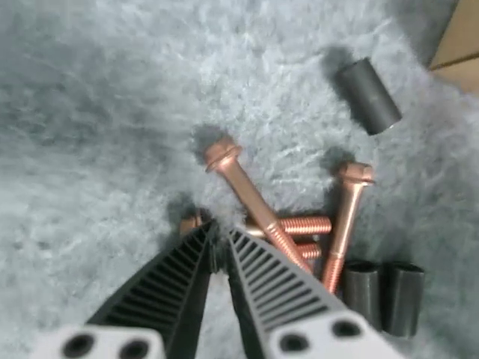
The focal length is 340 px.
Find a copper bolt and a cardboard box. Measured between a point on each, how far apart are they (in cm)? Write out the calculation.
Copper bolt: pixel (356, 175), depth ≈ 15.5 cm
Cardboard box: pixel (454, 63), depth ≈ 15.2 cm
Offset in the image plane ≈ 6.7 cm
Depth offset = 15.5 − 15.2 = 0.3 cm
Straight-line distance = √(offset in the image plane² + depth offset²) = √(6.7² + 0.3²) = 6.7 cm
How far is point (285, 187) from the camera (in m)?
0.164
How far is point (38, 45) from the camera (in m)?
0.148
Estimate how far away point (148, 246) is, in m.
0.160
